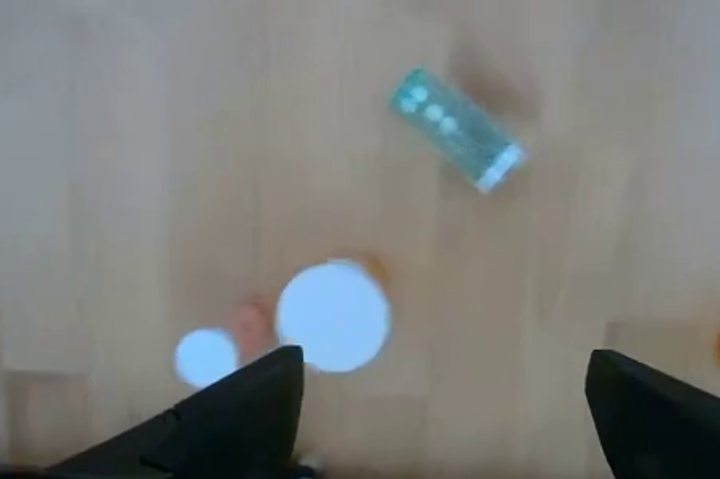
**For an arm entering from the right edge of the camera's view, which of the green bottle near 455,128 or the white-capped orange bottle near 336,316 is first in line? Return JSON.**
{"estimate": "the green bottle"}

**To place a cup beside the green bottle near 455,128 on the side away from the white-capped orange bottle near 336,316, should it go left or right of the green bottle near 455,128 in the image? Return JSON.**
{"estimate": "right"}

